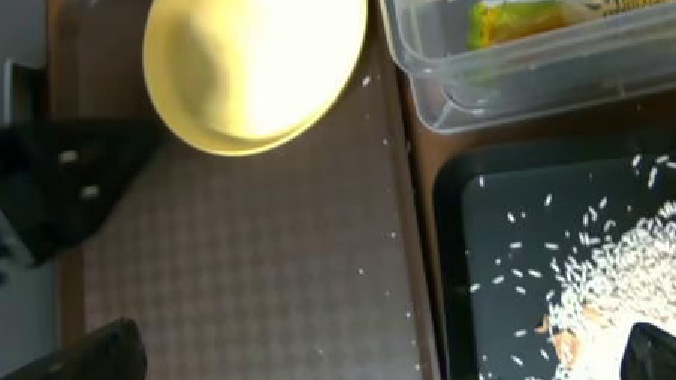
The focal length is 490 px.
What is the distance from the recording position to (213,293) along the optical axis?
36.0 centimetres

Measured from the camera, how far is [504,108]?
0.947 ft

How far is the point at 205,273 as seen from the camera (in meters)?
0.364

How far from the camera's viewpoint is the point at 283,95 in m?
0.351

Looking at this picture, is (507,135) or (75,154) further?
(507,135)

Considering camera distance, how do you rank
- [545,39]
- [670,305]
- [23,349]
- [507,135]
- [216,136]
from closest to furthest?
[545,39], [670,305], [507,135], [216,136], [23,349]

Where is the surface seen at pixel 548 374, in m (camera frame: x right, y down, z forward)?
(0.119, 0.104, 0.264)

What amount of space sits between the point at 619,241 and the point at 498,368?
10.0 cm

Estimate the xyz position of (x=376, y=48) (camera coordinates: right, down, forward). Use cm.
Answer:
(2.7, -9.6, 32.9)

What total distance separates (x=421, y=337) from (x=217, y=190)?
181 millimetres

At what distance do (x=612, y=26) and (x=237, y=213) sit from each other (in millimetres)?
265

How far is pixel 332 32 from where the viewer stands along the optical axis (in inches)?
13.36

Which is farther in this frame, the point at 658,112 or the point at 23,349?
the point at 23,349

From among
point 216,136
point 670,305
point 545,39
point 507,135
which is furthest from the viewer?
point 216,136

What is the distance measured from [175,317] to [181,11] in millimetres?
236

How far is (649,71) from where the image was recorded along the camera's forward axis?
25.5 centimetres

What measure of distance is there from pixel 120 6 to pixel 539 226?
0.384 m

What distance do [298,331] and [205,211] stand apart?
0.374ft

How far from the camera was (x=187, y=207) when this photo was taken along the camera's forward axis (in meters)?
0.377

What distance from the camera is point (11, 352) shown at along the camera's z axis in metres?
0.385

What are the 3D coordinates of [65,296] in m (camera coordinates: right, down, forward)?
(-0.223, 0.088, 0.416)

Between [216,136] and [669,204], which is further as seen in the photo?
[216,136]

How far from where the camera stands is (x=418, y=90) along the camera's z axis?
31.2 cm
